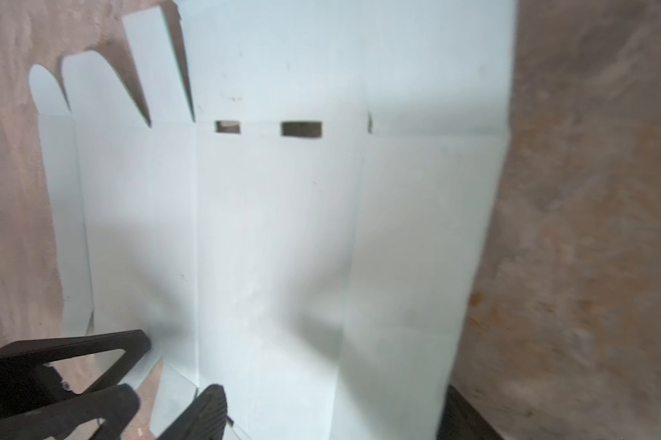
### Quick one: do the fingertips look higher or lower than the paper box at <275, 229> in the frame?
lower

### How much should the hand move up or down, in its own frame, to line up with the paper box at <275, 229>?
3.8 cm up

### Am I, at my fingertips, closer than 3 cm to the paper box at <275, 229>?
no

